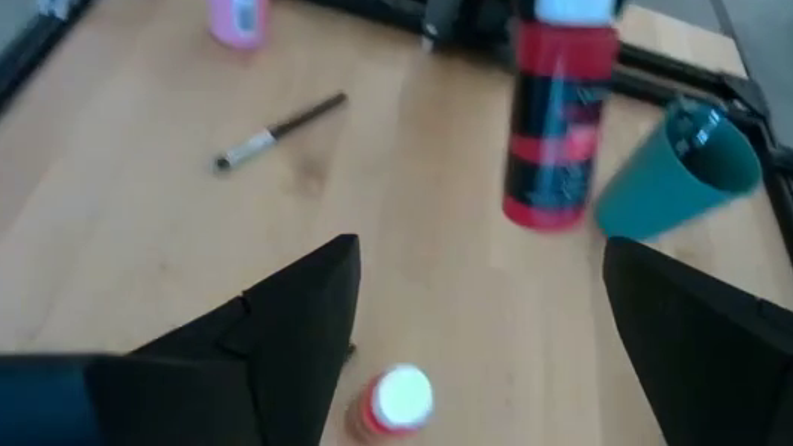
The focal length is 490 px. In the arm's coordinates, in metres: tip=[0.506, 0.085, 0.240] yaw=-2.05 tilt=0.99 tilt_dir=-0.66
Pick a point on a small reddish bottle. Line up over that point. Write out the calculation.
Small reddish bottle: at (386, 404)
Where the gripper would land: (377, 390)
Offset right in the picture ~ 0.005 m
Offset up in the picture ~ -0.007 m
Picture right, in the arm's axes = (cos(yaw), sin(yaw)) = (cos(-2.05), sin(-2.05)) = (-0.461, -0.887)
Picture up, in the arm's axes = (-sin(yaw), cos(yaw)) = (0.887, -0.461)
Move = offset right * picture right + offset up * picture up = 0.005 * (-0.461, -0.887) + (-0.007) * (0.887, -0.461) = (-0.009, -0.001) m
Target = tip + move = (0.506, 0.085) + (-0.009, -0.001) = (0.497, 0.084) m
Length of the move = sqrt((-0.009)**2 + (-0.001)**2) = 0.009 m
Lined up before moving (within 0.02 m)? 0.009 < 0.02, so yes
